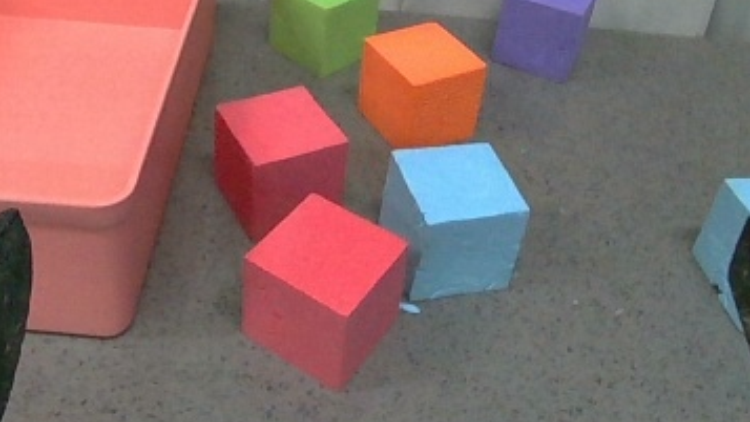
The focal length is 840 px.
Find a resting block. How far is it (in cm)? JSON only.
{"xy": [454, 204], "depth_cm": 43.9}
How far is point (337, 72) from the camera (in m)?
0.652
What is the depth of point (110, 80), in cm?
62.4
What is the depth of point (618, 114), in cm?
62.5
